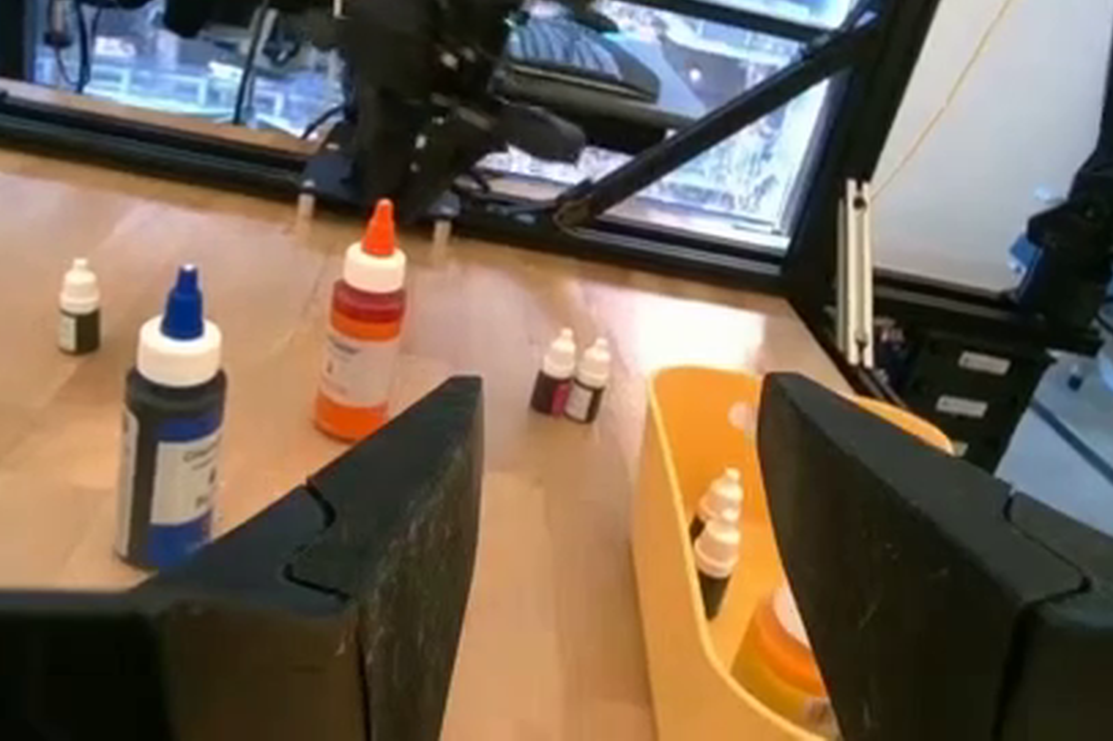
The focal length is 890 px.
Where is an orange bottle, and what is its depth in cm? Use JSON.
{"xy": [365, 326], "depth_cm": 41.3}
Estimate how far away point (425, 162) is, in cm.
53.6
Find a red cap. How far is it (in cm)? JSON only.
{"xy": [378, 236], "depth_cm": 41.2}
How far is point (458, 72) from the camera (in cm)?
46.3
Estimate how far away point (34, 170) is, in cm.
66.1
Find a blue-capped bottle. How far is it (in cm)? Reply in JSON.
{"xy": [176, 381], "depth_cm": 30.7}
